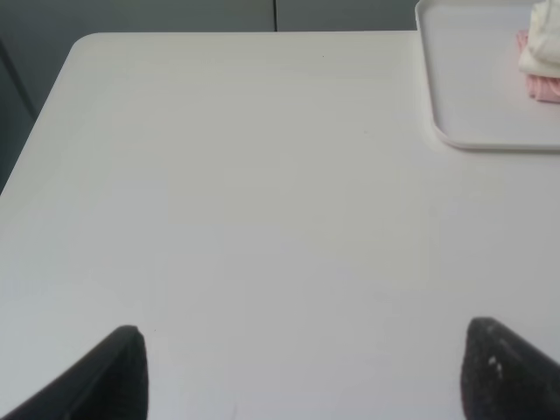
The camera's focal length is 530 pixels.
Is distance camera to the tray @ 472,87 smaller than 1 meter?
Answer:
yes
depth of the spot at pixel 329,203
[metres] Roughly is fine.
Answer:
0.44
Does the spot at pixel 268,234 lie beyond 0.3 meters of the camera?
Answer:
yes
Report the depth value at the spot at pixel 311,300. [metres] Roughly is fine.
Answer:
0.38
Does the gap between the lens and the spot at pixel 84,76 exceed 0.8 meters?
Answer:
no
Is the spot at pixel 53,108 out past 0.4 meters from the camera?
Answer:
yes
From the viewpoint of this shot, is the spot at pixel 538,213 under 0.8 meters away?
Answer:
yes
